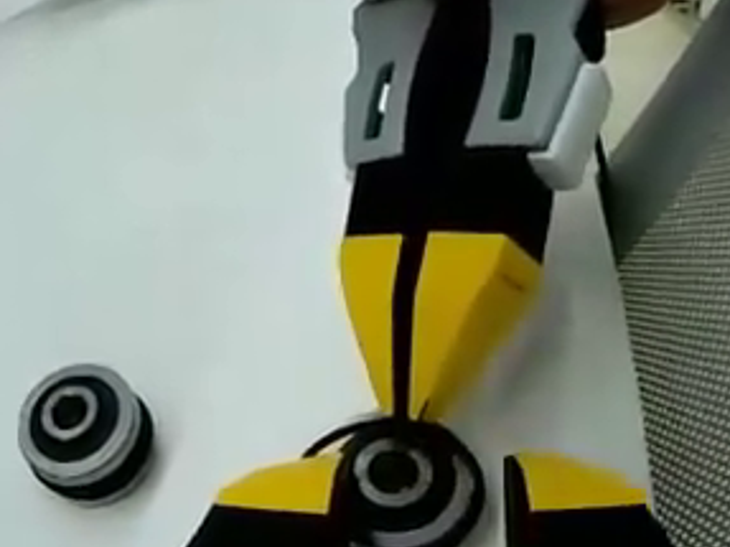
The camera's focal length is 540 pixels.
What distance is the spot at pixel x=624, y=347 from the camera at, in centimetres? Around 18.0 cm.
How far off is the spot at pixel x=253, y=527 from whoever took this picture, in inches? Around 3.4 in.
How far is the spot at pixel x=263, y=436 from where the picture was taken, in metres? Around 0.159 m.
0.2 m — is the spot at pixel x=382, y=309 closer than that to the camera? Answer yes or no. Yes.
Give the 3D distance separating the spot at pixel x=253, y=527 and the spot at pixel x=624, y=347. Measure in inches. Around 5.9 in.
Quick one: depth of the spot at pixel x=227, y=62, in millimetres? Around 398 mm.
